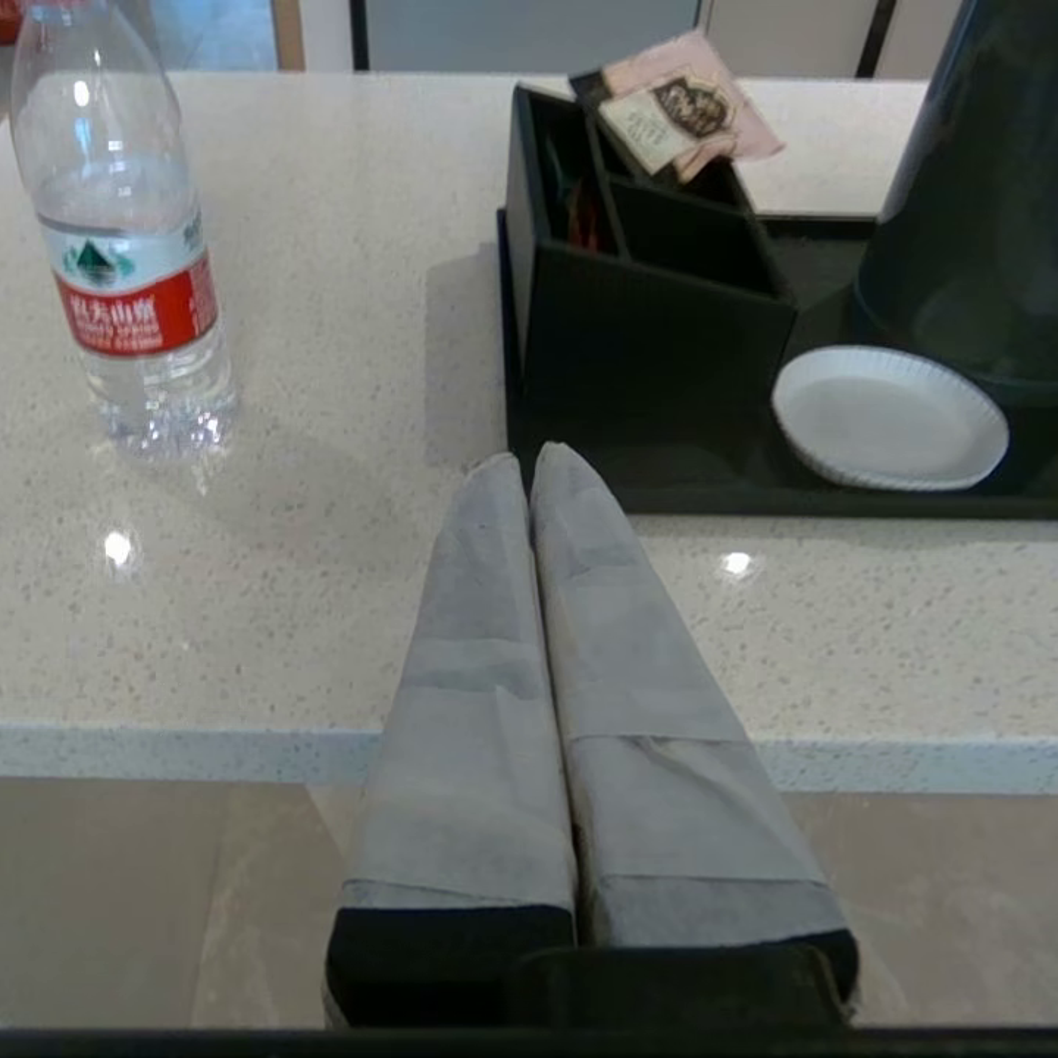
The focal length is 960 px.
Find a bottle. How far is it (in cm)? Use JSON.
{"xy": [128, 252], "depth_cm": 36.2}
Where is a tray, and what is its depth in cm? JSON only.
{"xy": [967, 500], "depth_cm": 41.2}
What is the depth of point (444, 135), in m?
0.694
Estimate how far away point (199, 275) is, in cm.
39.1
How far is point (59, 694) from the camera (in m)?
0.360
